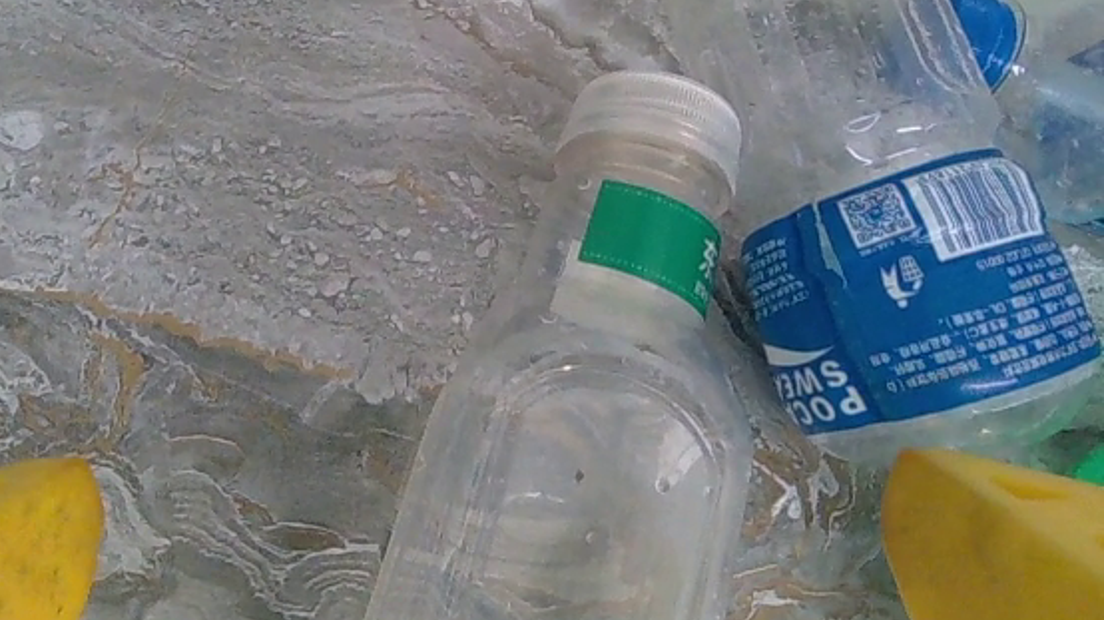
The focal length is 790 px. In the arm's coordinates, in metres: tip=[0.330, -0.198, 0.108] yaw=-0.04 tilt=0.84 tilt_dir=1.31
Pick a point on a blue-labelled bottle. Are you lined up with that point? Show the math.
Blue-labelled bottle: at (893, 274)
Where the gripper would land, going straight down: (428, 500)
Gap right in the picture ~ 0.090 m
Gap up in the picture ~ 0.042 m
Picture right, in the arm's axes = (cos(yaw), sin(yaw)) = (cos(-0.04), sin(-0.04)) = (0.999, -0.040)
Picture up, in the arm's axes = (-sin(yaw), cos(yaw)) = (0.040, 0.999)
Move = gap right * picture right + gap up * picture up = 0.090 * (0.999, -0.040) + 0.042 * (0.040, 0.999) = (0.092, 0.038) m
Goal = tip + move = (0.330, -0.198) + (0.092, 0.038) = (0.422, -0.160) m
Distance to move = sqrt(0.092**2 + 0.038**2) = 0.100 m
Lined up (within 0.02 m)? 0.100 >= 0.02, so no
